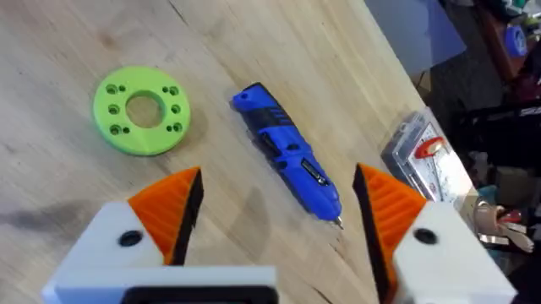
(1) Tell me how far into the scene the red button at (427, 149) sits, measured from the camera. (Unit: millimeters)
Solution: 510 millimeters
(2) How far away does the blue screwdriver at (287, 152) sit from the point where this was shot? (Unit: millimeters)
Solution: 369 millimeters
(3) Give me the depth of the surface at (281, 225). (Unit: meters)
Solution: 0.395 meters
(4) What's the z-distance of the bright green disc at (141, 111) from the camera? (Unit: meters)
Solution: 0.315 meters
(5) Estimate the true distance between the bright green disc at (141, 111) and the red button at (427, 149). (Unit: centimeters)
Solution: 43.6 centimeters
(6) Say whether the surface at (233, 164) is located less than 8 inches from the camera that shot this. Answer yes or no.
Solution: no
